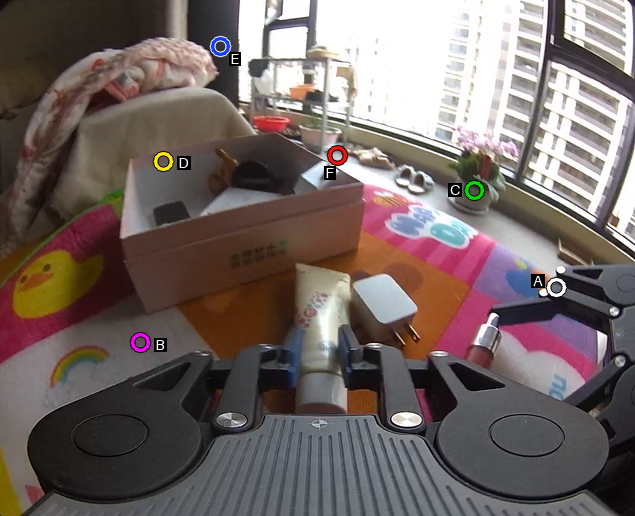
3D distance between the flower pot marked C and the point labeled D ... 165.2 cm
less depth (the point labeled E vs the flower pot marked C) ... the point labeled E
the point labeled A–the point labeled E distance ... 112.6 cm
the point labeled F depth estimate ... 221.2 cm
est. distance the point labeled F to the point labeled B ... 223.4 cm
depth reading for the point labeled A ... 16.2 cm
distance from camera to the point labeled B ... 18.2 cm
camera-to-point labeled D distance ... 31.5 cm
